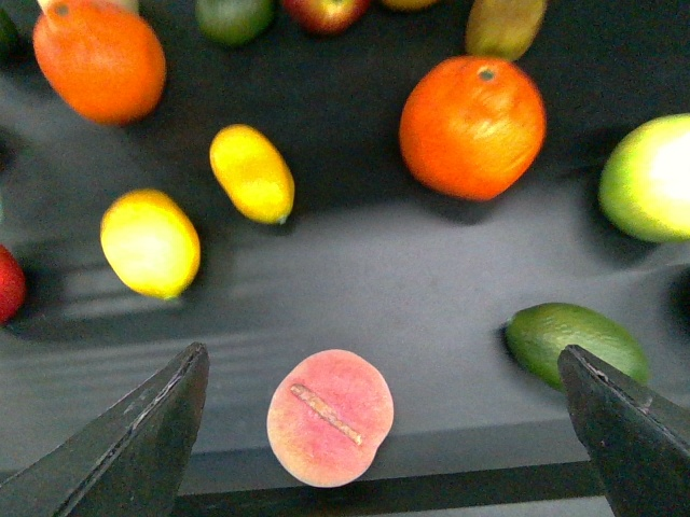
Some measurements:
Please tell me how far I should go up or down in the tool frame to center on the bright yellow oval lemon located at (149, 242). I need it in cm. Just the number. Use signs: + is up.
-6.0

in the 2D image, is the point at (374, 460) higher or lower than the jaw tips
Lower

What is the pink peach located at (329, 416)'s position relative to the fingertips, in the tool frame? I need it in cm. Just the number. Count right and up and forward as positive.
-1.8, -13.3, +9.7

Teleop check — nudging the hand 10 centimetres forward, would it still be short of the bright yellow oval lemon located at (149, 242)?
Yes

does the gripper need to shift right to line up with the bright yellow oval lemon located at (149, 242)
No

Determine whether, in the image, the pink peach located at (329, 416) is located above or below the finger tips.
Below

